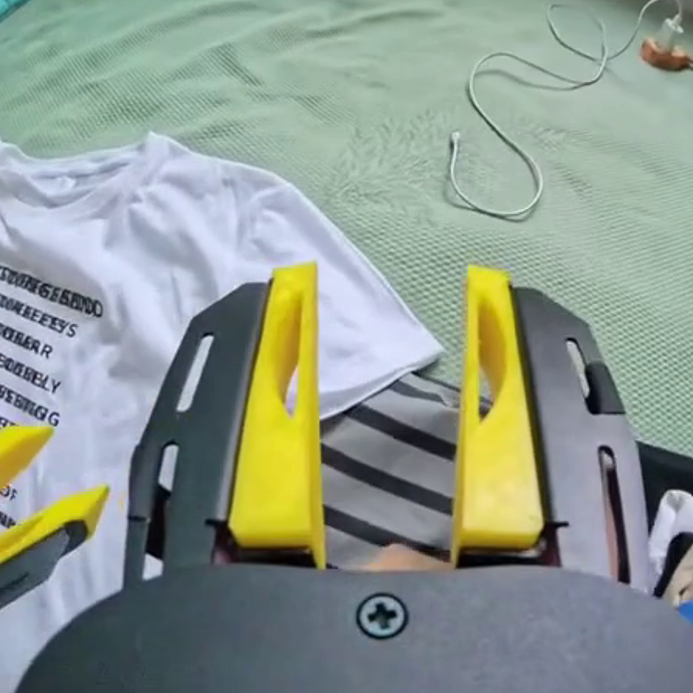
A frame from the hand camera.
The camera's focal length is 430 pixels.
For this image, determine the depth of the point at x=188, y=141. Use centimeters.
41.1 centimeters
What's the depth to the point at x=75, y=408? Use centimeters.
31.7 centimeters
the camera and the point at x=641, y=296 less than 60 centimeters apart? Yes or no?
yes
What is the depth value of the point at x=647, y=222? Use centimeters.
39.8 centimeters
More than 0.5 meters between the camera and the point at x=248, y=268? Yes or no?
no
